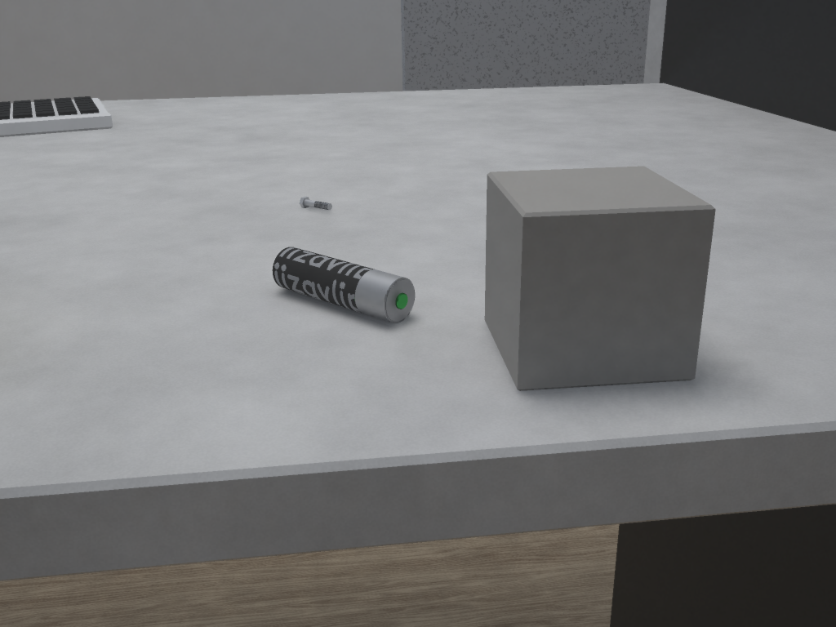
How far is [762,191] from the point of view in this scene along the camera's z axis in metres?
0.509

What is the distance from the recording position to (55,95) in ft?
11.449

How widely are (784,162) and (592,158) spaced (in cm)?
13.4

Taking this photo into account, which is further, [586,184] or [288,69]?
[288,69]

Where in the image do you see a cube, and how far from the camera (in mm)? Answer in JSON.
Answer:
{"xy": [595, 276], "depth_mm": 254}

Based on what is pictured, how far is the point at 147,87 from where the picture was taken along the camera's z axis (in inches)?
143.41

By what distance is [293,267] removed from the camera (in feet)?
1.126

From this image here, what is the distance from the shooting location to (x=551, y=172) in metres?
0.295

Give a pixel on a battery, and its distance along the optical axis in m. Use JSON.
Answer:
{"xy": [344, 284], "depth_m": 0.325}

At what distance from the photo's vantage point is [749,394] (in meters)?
0.262

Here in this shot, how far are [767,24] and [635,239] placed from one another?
65.6 centimetres

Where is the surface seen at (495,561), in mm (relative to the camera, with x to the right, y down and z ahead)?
(155, 492, 1640)

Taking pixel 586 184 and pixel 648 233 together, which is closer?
pixel 648 233

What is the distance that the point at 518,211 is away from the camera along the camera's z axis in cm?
25.0

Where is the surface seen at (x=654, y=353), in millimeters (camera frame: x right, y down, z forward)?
(76, 13, 266)

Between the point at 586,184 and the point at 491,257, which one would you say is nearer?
the point at 586,184

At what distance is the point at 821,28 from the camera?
0.708 meters

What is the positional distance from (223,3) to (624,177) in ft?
12.316

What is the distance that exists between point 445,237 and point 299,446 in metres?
0.212
